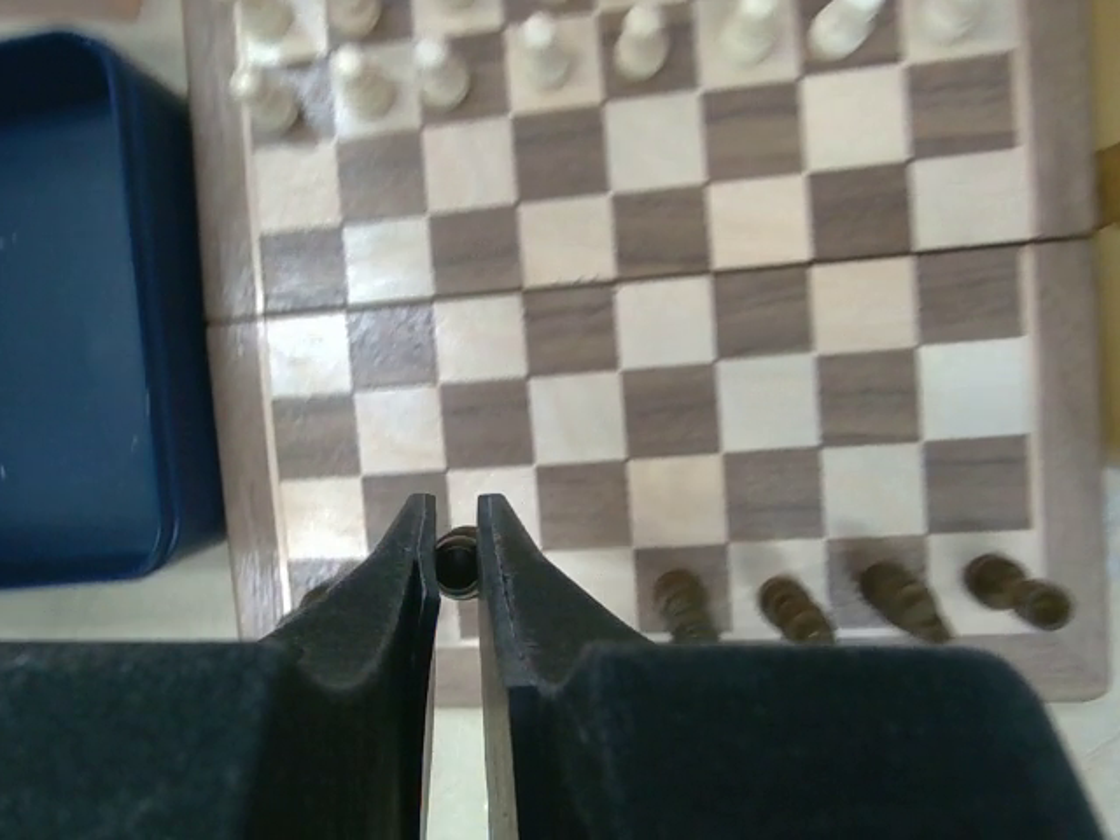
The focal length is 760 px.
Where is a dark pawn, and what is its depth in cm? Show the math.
Location: (1000, 585)
Edge pixels: (967, 567), (1070, 619)
Span in pixels = sqrt((1070 - 967)^2 + (619 - 567)^2) = 115 px
Actual span ≈ 3.2 cm
Depth = focal length * actual span / span in pixels = 760 * 3.2 / 115 = 21.1 cm
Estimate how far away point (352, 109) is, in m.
0.260
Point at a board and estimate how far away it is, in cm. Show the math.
Location: (681, 305)
Edge pixels: (210, 349), (1092, 349)
Span in pixels = 1092 - 210 = 882 px
Actual span ≈ 28.6 cm
Depth = focal length * actual span / span in pixels = 760 * 28.6 / 882 = 24.6 cm
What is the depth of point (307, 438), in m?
0.271
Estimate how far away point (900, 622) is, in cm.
21.6
